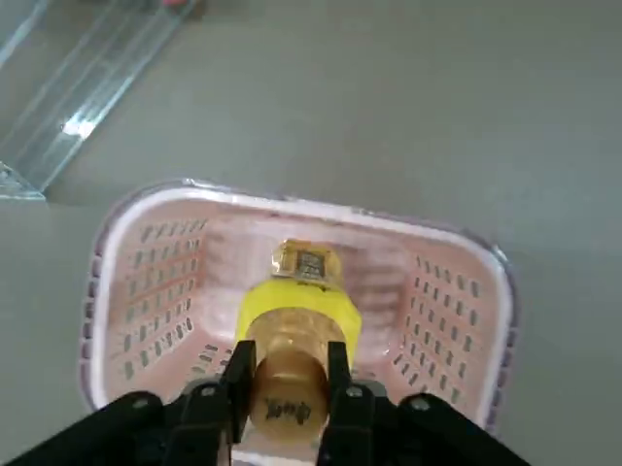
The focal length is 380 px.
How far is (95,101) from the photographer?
40.8cm

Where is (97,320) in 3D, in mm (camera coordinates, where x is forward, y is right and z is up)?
(257, -148, -57)

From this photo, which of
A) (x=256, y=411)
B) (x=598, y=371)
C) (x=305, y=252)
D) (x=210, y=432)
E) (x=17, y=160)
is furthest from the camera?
(x=598, y=371)

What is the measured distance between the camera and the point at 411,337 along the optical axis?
0.397m

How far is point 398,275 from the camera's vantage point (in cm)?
42.5

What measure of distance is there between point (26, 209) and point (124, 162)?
124 millimetres

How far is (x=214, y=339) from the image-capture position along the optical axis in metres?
0.427

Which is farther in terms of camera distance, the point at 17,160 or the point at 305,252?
the point at 17,160

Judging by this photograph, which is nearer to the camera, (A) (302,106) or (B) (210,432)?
(B) (210,432)

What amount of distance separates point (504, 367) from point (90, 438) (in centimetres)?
26.2

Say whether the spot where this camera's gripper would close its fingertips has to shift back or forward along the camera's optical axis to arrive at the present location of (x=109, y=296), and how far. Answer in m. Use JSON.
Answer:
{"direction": "forward", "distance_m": 0.101}

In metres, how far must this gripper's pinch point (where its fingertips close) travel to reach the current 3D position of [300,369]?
0.021

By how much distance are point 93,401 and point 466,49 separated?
480 millimetres

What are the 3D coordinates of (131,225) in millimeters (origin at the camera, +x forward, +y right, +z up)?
(255, -123, 9)

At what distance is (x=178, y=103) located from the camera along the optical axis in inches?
16.22

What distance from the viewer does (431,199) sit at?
42.7cm

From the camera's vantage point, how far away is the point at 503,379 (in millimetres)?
267

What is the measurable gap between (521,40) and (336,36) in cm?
20.4

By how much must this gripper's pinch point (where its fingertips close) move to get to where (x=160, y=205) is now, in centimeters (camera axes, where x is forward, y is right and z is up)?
(10.0, -9.5, 7.3)

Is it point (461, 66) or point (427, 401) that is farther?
point (461, 66)

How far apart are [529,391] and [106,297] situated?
0.473 m

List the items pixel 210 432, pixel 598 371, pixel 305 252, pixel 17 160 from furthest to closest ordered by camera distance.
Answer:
pixel 598 371 > pixel 17 160 > pixel 305 252 > pixel 210 432

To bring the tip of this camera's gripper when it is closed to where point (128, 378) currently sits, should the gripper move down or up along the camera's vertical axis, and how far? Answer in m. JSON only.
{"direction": "down", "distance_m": 0.059}

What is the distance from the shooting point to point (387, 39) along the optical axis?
16.08 inches

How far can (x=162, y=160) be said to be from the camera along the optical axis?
1.371 ft

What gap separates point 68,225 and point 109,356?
0.226 meters

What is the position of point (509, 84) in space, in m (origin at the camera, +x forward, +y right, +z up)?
(0.416, 0.219, 0.171)
